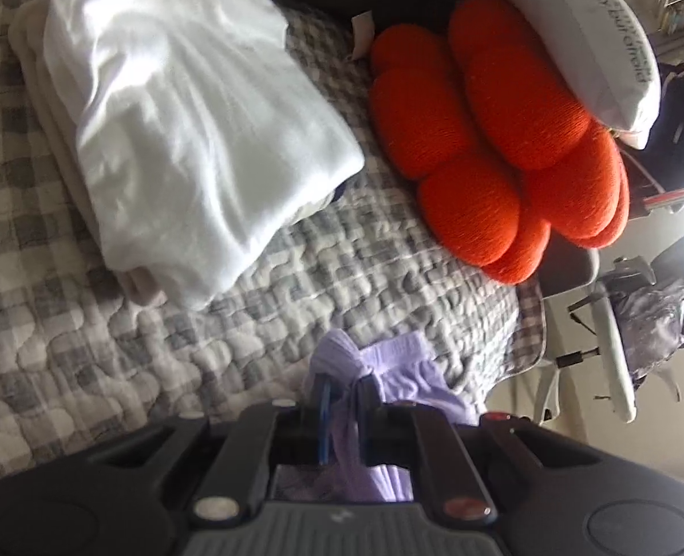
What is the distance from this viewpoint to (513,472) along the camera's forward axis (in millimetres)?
75

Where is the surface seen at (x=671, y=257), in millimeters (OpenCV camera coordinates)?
(1342, -88, 1366)

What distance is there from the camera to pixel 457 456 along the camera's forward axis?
80 millimetres

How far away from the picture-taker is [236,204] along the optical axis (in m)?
0.189

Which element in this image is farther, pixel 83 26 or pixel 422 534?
pixel 83 26

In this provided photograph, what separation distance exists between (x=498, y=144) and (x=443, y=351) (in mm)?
219

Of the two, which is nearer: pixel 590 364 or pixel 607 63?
pixel 607 63

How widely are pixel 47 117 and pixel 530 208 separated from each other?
0.488 metres

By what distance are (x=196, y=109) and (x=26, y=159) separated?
9.4 centimetres

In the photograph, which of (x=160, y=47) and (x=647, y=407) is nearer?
(x=160, y=47)

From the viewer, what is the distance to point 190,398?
0.201 meters

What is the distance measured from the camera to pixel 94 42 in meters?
0.143

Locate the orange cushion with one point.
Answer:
(494, 131)

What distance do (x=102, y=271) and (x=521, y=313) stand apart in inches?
25.98

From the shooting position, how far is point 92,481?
6.3cm

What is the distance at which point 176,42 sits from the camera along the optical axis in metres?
0.198

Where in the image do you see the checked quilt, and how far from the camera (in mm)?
(2, 280), 145 mm

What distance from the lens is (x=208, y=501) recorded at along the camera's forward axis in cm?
6.4

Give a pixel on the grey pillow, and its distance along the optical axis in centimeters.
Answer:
(563, 6), 30.3 centimeters

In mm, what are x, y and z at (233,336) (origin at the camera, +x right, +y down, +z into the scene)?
(-61, 33, 235)
